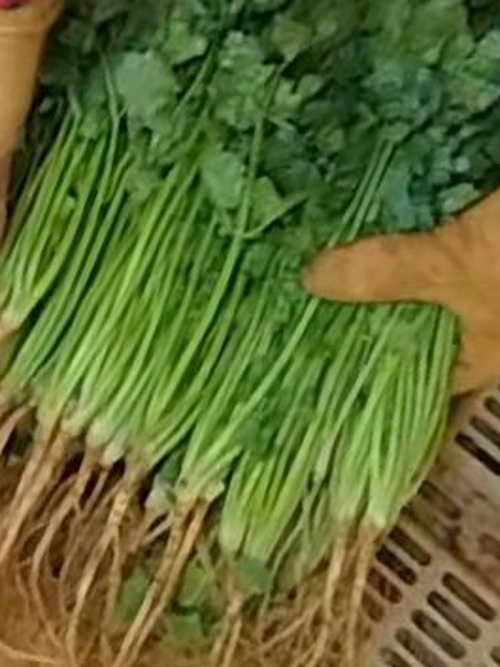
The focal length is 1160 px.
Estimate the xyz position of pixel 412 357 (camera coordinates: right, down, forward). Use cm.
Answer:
(6.3, 0.9, 46.2)

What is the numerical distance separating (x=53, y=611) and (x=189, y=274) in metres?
0.148

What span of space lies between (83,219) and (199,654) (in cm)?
17.9

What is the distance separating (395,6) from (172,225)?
128mm

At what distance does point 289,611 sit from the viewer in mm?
474

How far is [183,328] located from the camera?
470 mm

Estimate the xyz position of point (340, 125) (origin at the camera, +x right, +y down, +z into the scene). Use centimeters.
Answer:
(3.6, -8.4, 47.7)

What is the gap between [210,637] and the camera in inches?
18.13

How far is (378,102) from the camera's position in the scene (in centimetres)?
46.4

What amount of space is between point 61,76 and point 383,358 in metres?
0.169

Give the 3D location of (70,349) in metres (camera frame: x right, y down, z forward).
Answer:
(-0.072, 0.006, 0.460)

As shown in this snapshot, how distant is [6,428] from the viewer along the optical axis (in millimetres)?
460

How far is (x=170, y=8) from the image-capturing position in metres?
0.478

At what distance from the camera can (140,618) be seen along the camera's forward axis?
464mm

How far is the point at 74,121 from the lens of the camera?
459 mm

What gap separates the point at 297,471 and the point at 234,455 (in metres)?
0.025

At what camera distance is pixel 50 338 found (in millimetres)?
460
